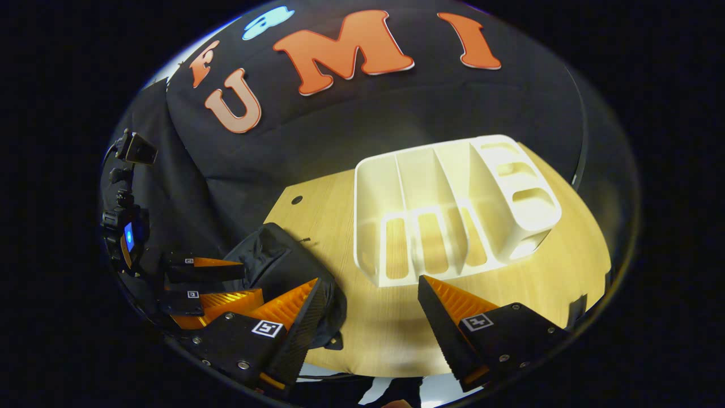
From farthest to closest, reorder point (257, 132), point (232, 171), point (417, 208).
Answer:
point (232, 171) > point (257, 132) > point (417, 208)

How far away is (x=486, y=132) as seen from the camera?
0.487 meters

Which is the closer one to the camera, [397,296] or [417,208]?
[397,296]

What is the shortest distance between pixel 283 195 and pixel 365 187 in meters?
0.585

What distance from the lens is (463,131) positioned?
1.663 ft

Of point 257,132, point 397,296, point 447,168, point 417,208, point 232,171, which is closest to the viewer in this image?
point 397,296

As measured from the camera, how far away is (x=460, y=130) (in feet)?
1.647

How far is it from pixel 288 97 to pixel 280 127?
0.473 ft

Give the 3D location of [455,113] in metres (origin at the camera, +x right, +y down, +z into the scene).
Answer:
(0.288, -0.344, 0.446)

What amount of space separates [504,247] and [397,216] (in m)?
0.274

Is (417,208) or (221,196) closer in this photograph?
(417,208)

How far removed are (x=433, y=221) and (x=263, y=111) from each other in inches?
26.74

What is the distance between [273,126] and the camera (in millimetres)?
547

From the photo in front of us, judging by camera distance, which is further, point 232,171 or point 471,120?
point 232,171

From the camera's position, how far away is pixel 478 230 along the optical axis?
0.341 m

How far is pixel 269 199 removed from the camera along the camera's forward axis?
93.0 centimetres

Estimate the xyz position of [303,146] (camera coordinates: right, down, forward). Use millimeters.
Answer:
(-234, -271, 631)

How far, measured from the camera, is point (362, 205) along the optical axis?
338 millimetres

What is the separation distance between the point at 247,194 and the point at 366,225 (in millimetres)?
869

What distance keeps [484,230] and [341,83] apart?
577 mm

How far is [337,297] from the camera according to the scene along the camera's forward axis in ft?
1.058

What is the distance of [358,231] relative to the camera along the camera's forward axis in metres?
0.286

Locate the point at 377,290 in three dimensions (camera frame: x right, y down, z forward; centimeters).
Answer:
(2.6, 18.1, 32.5)
